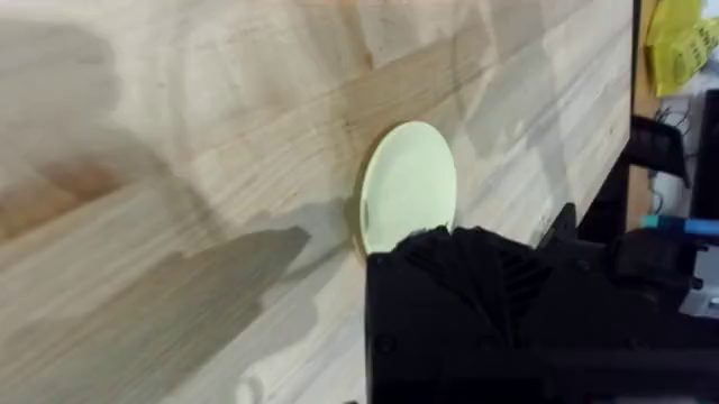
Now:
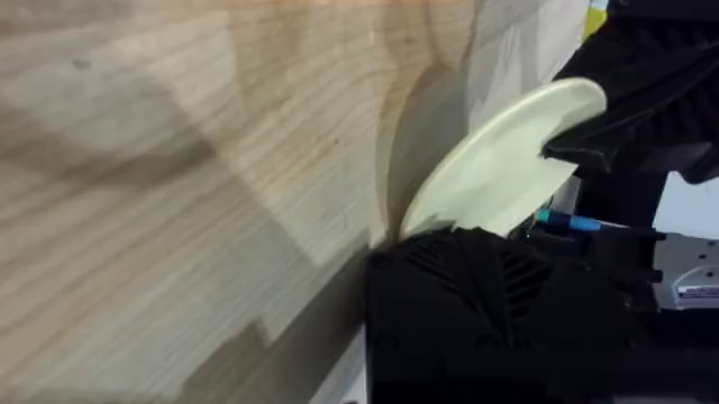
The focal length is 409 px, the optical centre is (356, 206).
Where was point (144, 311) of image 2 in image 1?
[187, 284]
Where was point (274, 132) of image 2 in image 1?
[249, 196]
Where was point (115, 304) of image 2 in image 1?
[174, 280]
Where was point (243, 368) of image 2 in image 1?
[246, 321]
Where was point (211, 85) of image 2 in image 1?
[210, 182]
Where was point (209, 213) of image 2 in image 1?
[215, 239]
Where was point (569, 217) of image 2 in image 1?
[683, 221]
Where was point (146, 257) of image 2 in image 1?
[186, 260]
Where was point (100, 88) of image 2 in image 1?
[161, 193]
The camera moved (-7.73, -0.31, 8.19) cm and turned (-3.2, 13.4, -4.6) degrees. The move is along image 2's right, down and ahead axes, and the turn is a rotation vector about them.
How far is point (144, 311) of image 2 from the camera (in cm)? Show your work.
In image 1: (187, 284)
Lens distortion: small
Without the rotation = (187, 284) rotated by (3.2, -13.4, 4.6) degrees = (57, 250)
Disparity in x = 57 − 144 = -87 px
Pixels from centre = 57 − 356 = -299 px
Depth = (focal length × move right − pixels from centre × move ahead) ÷ disparity = (409 × (-7.73) − (-299) × 8.19) ÷ (-87) = (-3161.57 − (-2448.81)) ÷ (-87) = -712.76 ÷ (-87) = 8.2 cm
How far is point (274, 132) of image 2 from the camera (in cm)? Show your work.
In image 1: (249, 196)
Lens distortion: small
Without the rotation = (249, 196) rotated by (3.2, -13.4, 4.6) degrees = (140, 157)
Disparity in x = 140 − 274 = -134 px
Pixels from centre = 140 − 356 = -216 px
Depth = (focal length × move right − pixels from centre × move ahead) ÷ disparity = (409 × (-7.73) − (-216) × 8.19) ÷ (-134) = (-3161.57 − (-1769.04)) ÷ (-134) = -1392.53 ÷ (-134) = 10.4 cm
